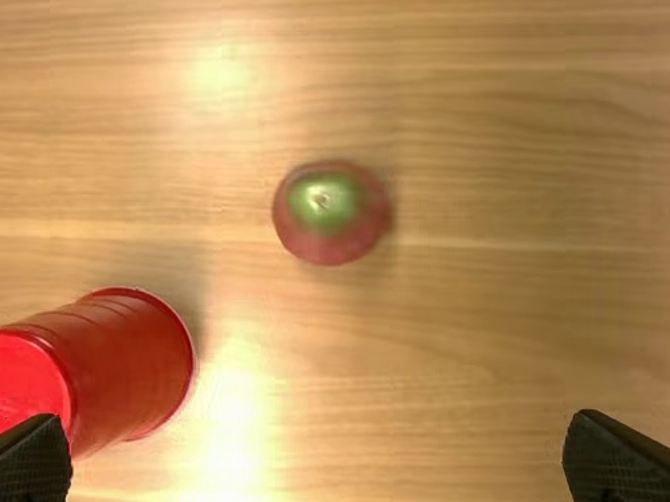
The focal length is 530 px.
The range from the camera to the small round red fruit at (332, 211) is 240 mm.
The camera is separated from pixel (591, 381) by 311 mm.
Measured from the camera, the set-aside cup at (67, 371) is 207 mm away.
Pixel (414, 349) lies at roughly 314 mm from the camera.
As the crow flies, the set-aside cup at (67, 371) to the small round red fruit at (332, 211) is 131 mm.
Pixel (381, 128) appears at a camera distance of 320 mm.
